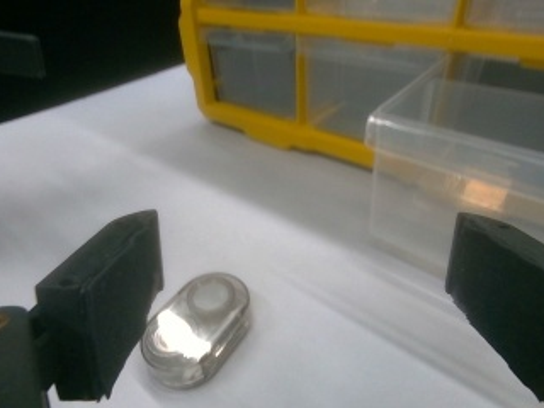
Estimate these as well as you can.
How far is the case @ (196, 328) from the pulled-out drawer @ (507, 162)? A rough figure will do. 6 inches
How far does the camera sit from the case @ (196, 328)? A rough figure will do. 7 inches
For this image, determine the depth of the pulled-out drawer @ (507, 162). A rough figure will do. 5 inches
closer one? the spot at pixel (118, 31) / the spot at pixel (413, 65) The spot at pixel (413, 65)
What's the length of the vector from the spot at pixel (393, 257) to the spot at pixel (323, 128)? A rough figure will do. 6 inches
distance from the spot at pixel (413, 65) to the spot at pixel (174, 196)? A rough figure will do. 8 inches
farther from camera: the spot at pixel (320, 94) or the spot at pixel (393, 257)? The spot at pixel (320, 94)
